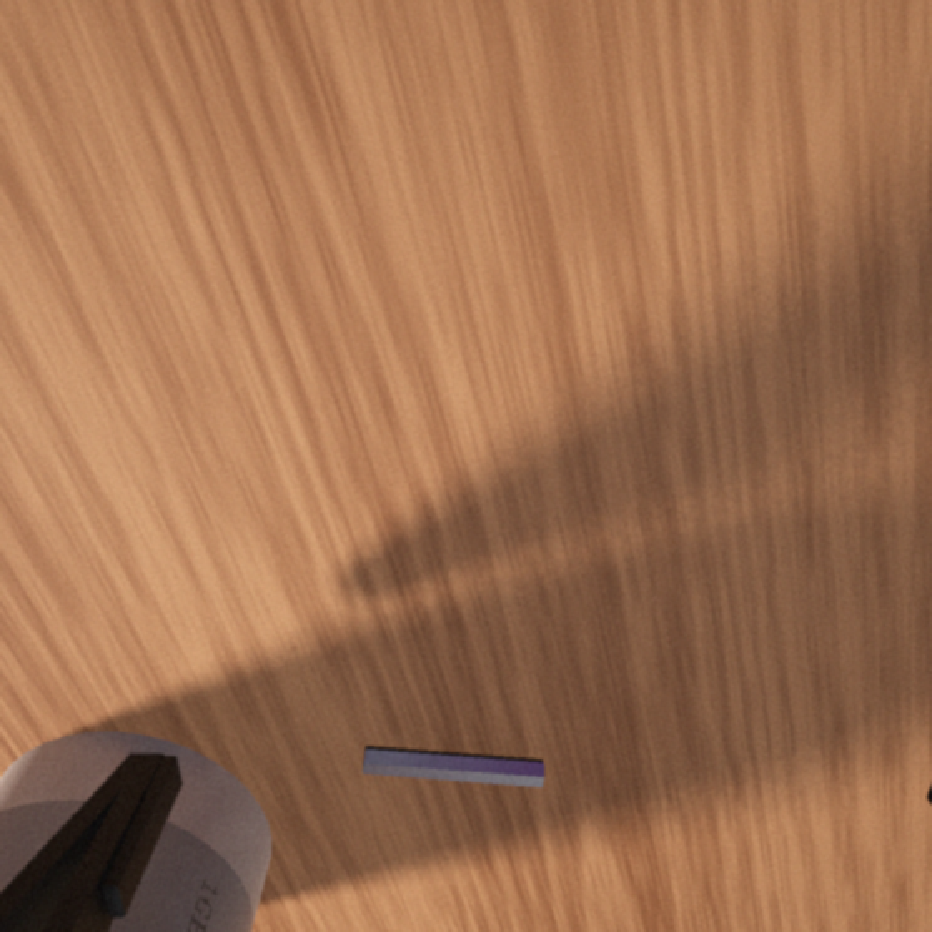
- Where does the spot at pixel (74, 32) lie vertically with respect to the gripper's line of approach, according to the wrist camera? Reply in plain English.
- The spot at pixel (74, 32) is 0.090 m up.
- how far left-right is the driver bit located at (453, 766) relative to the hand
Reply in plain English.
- Estimate: 0.014 m to the left.
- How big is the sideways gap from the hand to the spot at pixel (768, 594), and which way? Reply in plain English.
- Approximately 0.037 m to the right.
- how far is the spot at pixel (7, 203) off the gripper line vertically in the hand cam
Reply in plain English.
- Move 0.070 m up.
